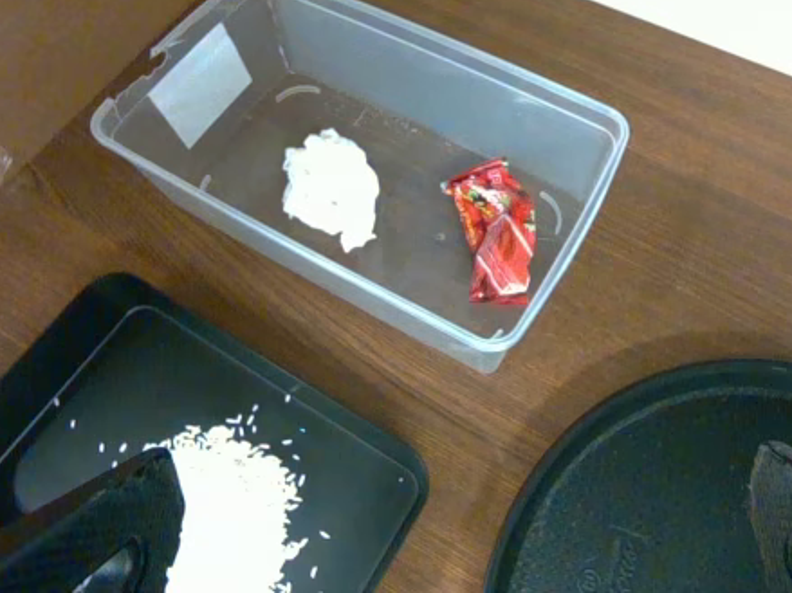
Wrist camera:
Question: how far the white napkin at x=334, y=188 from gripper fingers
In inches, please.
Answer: 14.3 inches

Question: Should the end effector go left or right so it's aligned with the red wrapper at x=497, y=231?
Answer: right

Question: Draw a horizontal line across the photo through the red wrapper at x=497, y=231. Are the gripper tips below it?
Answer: yes

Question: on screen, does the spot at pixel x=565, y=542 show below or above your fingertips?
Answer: below

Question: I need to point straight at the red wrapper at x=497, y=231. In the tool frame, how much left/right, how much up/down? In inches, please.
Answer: right 0.7 inches, down 3.4 inches

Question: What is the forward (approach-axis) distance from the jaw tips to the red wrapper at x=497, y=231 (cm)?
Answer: 31.6 centimeters

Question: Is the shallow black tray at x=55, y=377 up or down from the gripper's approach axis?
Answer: down

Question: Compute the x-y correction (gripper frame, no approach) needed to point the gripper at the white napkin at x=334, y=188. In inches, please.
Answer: left 4.0 inches, down 2.5 inches

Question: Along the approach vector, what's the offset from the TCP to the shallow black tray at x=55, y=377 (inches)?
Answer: 9.7 inches

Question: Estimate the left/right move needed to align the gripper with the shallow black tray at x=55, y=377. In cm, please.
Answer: left 27.9 centimeters

